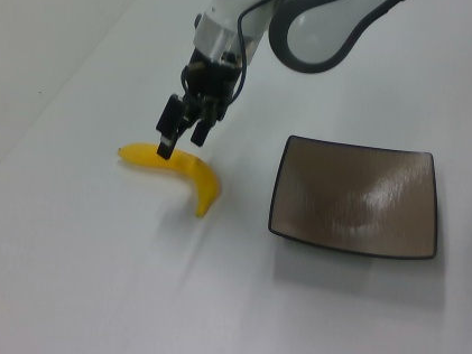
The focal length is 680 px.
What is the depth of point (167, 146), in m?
0.983
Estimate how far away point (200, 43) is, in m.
0.938
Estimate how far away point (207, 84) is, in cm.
95.1
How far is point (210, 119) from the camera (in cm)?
103.9
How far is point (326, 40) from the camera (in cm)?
80.7
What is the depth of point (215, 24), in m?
0.915
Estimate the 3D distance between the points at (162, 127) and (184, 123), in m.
0.035
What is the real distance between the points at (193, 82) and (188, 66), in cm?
2.6
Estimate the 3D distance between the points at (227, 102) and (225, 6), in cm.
19.5
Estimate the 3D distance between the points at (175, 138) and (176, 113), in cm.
4.7
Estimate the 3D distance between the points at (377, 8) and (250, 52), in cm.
19.1
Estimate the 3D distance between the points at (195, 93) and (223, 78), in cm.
4.5
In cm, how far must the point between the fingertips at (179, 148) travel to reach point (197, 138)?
4.4
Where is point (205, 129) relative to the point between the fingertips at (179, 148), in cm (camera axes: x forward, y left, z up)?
1.9, -4.0, 2.8
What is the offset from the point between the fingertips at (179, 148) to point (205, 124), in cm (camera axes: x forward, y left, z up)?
1.8, -4.0, 3.5
